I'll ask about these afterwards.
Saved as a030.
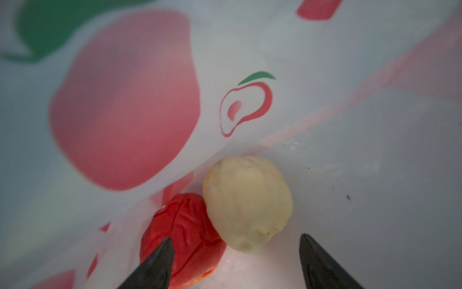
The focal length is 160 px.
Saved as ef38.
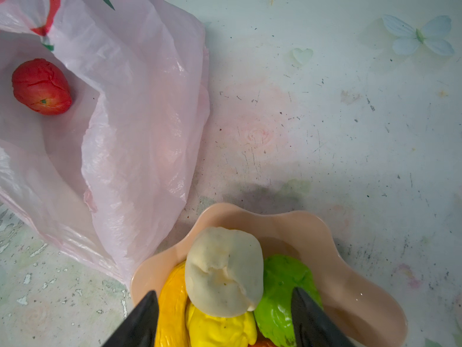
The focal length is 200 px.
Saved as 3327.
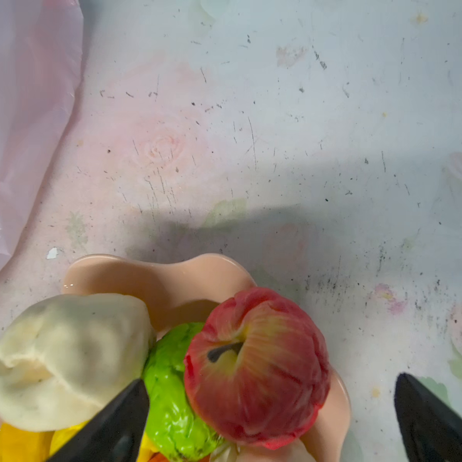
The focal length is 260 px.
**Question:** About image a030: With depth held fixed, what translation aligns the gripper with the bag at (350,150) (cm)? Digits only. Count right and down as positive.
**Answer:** [11.9, -1.4]

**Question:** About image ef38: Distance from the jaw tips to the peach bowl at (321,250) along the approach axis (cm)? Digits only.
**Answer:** 9.1

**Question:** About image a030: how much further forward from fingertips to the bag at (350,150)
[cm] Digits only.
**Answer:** 8.6

